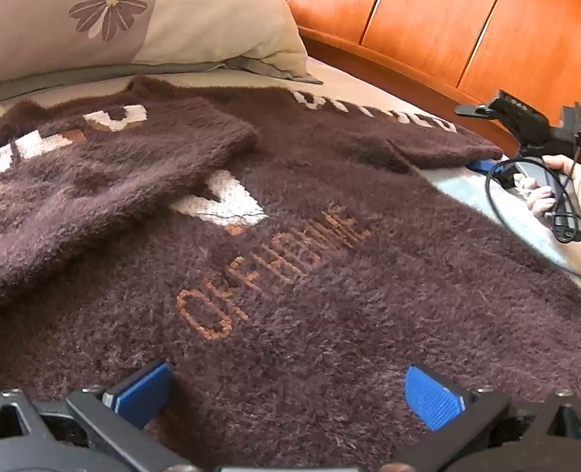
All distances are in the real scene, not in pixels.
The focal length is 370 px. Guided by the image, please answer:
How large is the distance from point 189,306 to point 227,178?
122mm

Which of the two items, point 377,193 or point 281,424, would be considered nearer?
point 281,424

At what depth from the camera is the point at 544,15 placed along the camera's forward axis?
0.52 metres

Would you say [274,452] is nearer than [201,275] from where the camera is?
Yes

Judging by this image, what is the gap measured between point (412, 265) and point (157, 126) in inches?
8.83

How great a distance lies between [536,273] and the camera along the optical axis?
0.952 ft

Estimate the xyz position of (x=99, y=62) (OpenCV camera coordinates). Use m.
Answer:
(-0.244, -0.232, 0.395)

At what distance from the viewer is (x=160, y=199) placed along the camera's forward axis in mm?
214

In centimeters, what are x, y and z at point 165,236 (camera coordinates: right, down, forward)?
(-7.0, -0.1, 19.9)

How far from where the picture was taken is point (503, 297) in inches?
9.79

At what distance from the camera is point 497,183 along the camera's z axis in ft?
1.55

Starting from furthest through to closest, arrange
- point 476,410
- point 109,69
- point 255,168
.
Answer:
point 109,69 → point 255,168 → point 476,410

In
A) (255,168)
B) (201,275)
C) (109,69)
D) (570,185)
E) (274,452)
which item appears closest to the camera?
(274,452)

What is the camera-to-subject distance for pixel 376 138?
1.201 feet

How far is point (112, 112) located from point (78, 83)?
193 mm

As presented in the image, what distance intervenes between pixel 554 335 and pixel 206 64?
0.56 meters

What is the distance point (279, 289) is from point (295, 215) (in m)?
0.07

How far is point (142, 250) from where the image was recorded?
0.606 ft

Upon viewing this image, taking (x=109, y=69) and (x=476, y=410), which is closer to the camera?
(x=476, y=410)

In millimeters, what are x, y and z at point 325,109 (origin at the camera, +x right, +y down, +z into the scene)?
(46, -167, 463)

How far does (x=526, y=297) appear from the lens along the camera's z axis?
26.1 centimetres

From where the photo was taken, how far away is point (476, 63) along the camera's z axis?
640 millimetres

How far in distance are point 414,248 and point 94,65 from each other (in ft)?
1.44
